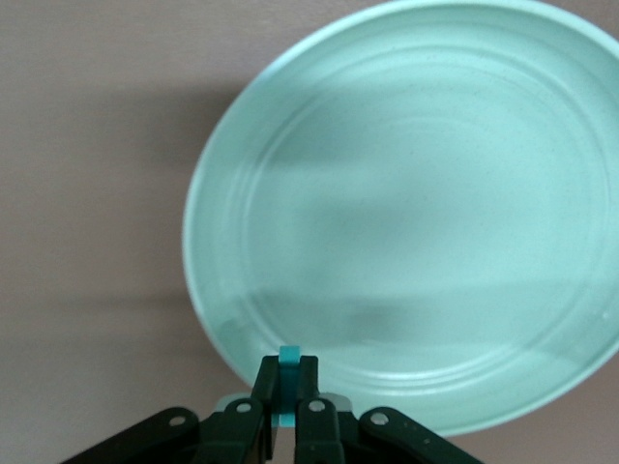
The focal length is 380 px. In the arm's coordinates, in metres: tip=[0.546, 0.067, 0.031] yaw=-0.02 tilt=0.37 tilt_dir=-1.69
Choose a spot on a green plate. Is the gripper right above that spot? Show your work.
Green plate: at (402, 212)
Spot straight below the gripper: (293, 340)
Gap right in the image ≈ 0.051 m
Gap up in the image ≈ 0.065 m
Image right, in the arm's axes = (cos(yaw), sin(yaw)) = (cos(-0.02), sin(-0.02)) = (1.000, -0.020)
Image up, in the arm's axes = (-sin(yaw), cos(yaw)) = (0.020, 1.000)
Move = gap right × image right + gap up × image up = 0.051 × (1.000, -0.020) + 0.065 × (0.020, 1.000) = (0.052, 0.064) m
Goal = tip + move = (0.546, 0.067) + (0.052, 0.064) = (0.598, 0.131) m
Distance to move = √(0.052² + 0.064²) = 0.082 m
Lined up (within 0.02 m)? 0.082 ≥ 0.02, so no
